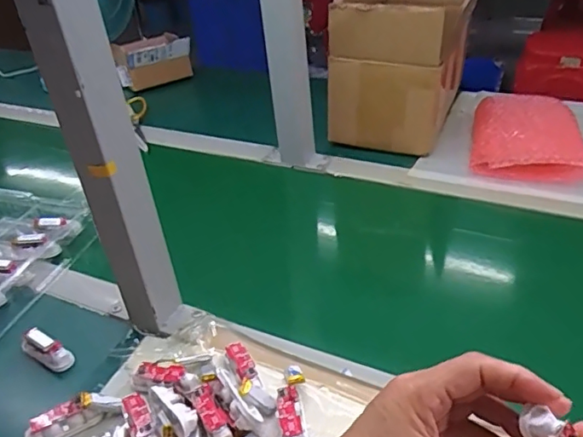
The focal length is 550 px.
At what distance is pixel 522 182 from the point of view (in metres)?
0.703

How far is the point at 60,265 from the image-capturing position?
2.125ft

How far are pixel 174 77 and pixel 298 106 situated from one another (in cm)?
46.1

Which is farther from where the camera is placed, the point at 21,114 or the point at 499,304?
the point at 21,114

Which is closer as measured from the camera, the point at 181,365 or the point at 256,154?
the point at 181,365

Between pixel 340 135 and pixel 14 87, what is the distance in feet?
3.001

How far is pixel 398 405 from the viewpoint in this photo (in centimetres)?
29.7

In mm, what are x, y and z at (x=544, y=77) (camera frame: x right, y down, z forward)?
(861, -479, 1850)

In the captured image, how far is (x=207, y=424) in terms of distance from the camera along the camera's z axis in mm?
434

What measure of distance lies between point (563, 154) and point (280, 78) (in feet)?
1.254

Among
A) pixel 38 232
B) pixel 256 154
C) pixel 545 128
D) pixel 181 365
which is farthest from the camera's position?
pixel 256 154

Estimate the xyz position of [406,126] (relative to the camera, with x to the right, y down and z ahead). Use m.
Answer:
(0.160, -0.129, 0.760)

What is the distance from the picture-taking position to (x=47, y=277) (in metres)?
0.629

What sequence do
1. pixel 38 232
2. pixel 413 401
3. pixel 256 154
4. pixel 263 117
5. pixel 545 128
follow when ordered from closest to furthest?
pixel 413 401 → pixel 38 232 → pixel 545 128 → pixel 256 154 → pixel 263 117

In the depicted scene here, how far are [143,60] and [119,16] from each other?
0.576ft

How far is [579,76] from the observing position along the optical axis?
1835mm

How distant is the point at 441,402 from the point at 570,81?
1.870 metres

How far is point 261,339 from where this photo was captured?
51.4 cm

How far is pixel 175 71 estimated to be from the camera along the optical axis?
44.58 inches

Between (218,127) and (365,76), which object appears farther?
(218,127)

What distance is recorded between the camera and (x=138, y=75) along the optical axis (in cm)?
111.6

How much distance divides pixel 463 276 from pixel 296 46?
18.03 inches

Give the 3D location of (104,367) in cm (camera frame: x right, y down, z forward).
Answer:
(-17.7, 14.1, 52.1)
